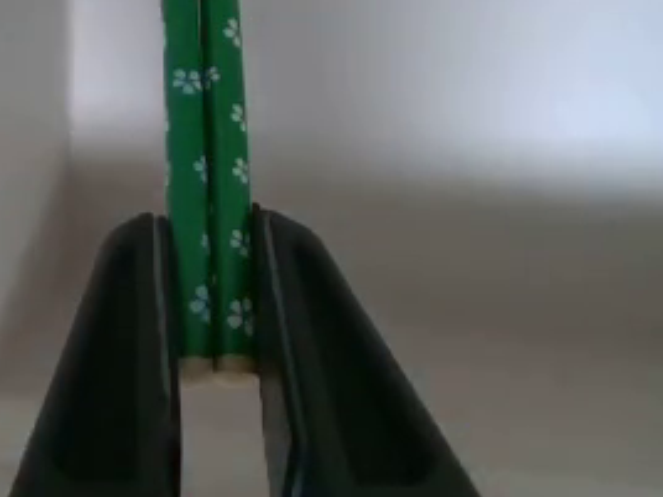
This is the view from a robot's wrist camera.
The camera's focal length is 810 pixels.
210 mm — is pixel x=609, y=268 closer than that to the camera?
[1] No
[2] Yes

1

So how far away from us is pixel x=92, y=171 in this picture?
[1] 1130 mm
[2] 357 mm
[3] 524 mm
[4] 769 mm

2

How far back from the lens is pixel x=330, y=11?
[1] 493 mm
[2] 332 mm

2

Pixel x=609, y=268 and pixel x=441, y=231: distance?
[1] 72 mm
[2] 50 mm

1

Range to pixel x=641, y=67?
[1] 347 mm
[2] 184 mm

1

